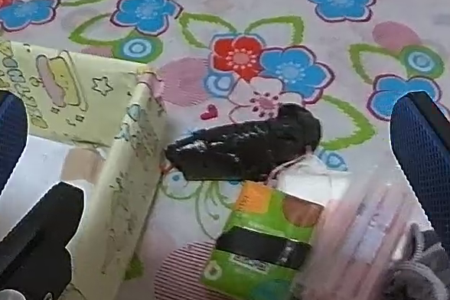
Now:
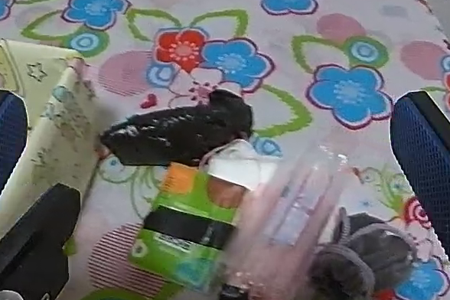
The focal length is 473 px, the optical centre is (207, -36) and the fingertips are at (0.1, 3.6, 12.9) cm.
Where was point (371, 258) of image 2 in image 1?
[444, 275]
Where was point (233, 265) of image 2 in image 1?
[309, 285]
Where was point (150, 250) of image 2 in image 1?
[225, 272]
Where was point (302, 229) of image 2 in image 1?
[378, 247]
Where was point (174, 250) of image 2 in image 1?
[250, 271]
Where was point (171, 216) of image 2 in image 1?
[245, 236]
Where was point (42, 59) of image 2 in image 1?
[108, 72]
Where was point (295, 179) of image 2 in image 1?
[370, 196]
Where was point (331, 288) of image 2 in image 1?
out of view
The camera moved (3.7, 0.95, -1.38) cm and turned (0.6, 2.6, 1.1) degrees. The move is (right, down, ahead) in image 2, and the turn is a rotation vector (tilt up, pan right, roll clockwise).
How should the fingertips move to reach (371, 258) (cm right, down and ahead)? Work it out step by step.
Same point in image 1: (444, 275)
Lens distortion: too large to triangulate
Depth ≈ 22.6 cm
Right of the camera ≈ 9.6 cm
Down from the camera ≈ 17.3 cm
From the fingertips = (right, down, depth) - fingertips = (9.6, 17.3, 22.6) - (0.1, 3.6, 12.9) = (9.5, 13.7, 9.7) cm
Would closing now pinch that exact spot? no
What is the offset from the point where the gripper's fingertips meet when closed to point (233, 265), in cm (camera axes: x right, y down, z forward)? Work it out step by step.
Same point in image 1: (309, 285)
Lens distortion: too large to triangulate
Depth ≈ 22.9 cm
Right of the camera ≈ 1.5 cm
Down from the camera ≈ 17.1 cm
From the fingertips = (right, down, depth) - fingertips = (1.5, 17.1, 22.9) - (0.1, 3.6, 12.9) = (1.4, 13.5, 10.0) cm
Would closing now pinch that exact spot? no
